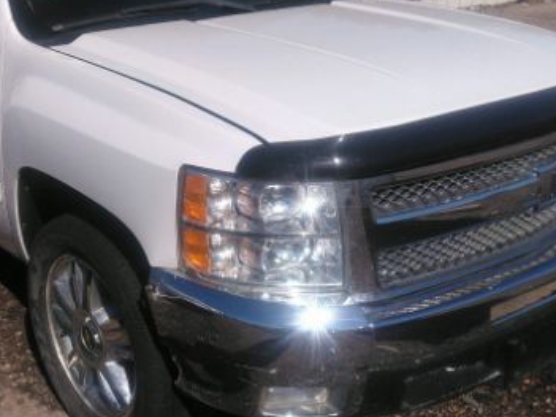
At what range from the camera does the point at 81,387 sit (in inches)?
111

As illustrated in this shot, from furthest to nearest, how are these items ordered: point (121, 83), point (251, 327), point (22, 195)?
point (22, 195) > point (121, 83) > point (251, 327)

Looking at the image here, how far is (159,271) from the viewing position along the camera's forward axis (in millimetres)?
2106

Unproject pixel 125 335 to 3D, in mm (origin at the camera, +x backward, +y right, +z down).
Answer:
(-2457, -497, 414)

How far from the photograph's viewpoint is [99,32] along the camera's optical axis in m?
2.76

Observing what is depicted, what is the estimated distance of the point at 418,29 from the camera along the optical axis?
9.37 ft

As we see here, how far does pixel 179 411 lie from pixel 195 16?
155cm

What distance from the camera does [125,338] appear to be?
2.50 meters

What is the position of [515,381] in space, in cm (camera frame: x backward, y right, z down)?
(-254, 75, 55)

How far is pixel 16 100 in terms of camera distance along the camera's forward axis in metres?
2.64

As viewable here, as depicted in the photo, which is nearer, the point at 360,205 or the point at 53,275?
the point at 360,205

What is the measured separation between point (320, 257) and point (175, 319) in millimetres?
433

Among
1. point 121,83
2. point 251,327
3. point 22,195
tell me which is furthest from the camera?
point 22,195

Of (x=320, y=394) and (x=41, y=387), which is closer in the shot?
(x=320, y=394)

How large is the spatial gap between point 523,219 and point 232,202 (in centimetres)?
95

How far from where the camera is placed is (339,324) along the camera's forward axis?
200 centimetres

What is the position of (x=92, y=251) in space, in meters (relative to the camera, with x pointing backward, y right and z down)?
(-2.38, -0.59, 0.14)

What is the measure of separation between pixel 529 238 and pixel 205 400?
1108 mm

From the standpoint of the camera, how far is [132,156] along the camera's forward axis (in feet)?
7.12

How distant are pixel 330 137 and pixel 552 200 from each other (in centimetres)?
88

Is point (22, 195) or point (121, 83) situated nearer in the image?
point (121, 83)

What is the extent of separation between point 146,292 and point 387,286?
0.66m

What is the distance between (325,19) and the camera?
3024mm
